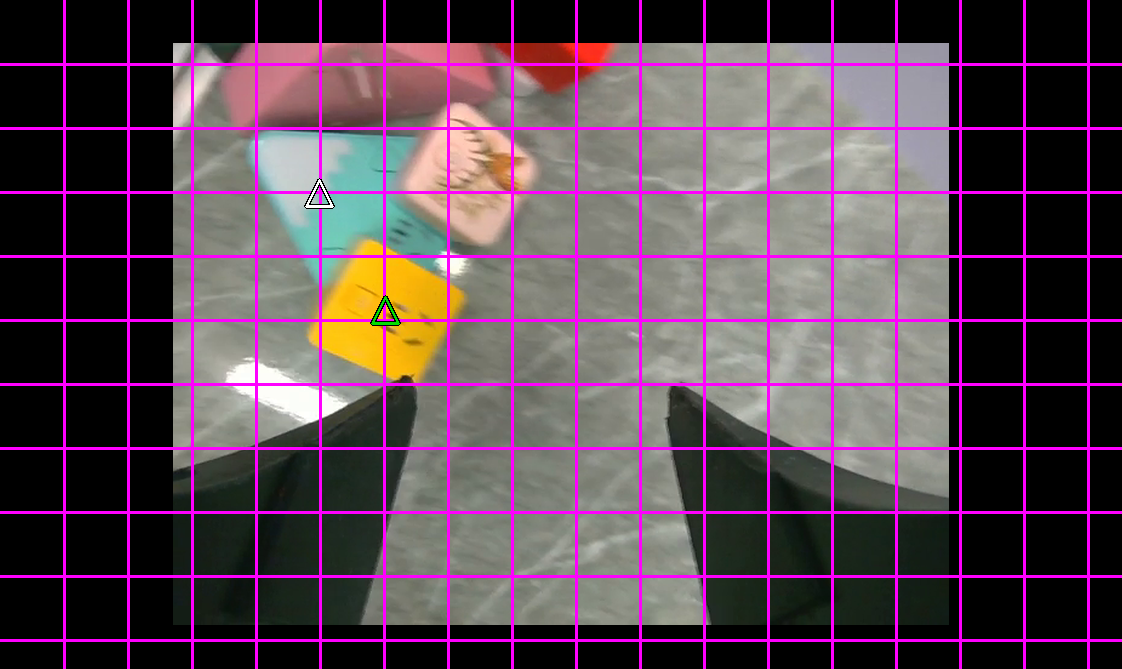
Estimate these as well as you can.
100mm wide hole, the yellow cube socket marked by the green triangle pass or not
Yes
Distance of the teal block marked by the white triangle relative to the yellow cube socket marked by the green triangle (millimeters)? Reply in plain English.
Estimated: 86mm.
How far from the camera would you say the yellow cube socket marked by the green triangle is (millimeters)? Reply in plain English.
I'd say 238mm.
